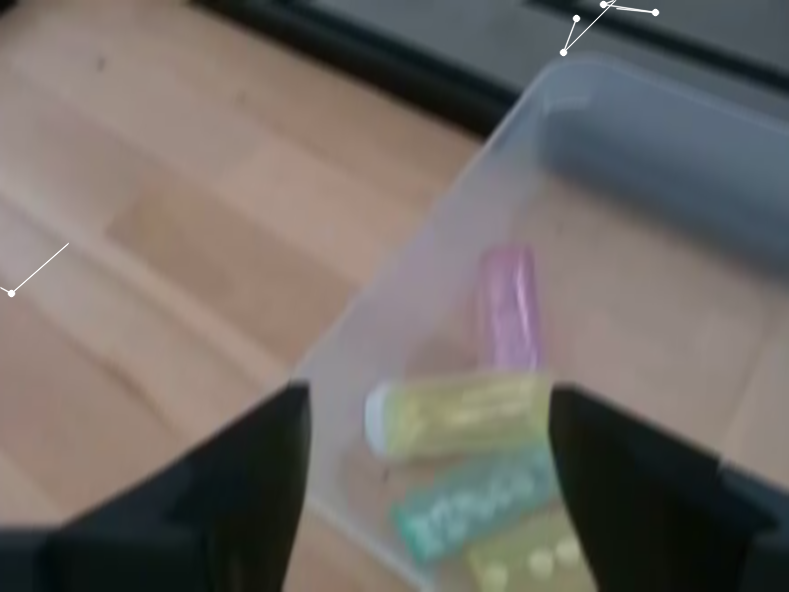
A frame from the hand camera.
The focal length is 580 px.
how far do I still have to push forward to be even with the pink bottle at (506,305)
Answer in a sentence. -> The approach-axis offset between the TCP and the pink bottle at (506,305) is 13.0 cm.
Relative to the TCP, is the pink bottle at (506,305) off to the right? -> Yep.
